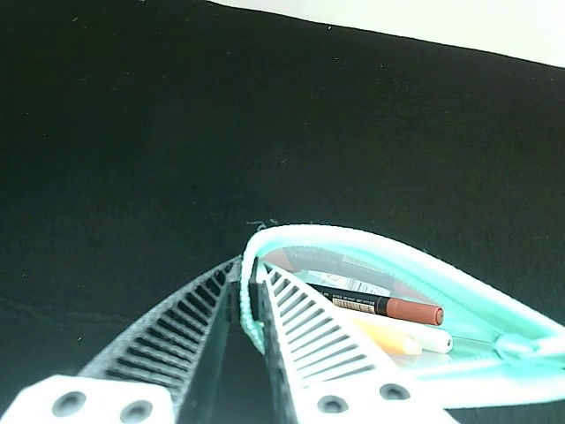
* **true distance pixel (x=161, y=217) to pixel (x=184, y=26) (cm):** 14.5
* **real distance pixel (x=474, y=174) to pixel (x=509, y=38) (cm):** 12.1
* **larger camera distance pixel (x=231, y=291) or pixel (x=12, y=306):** pixel (x=12, y=306)
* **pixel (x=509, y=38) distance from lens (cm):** 32.7
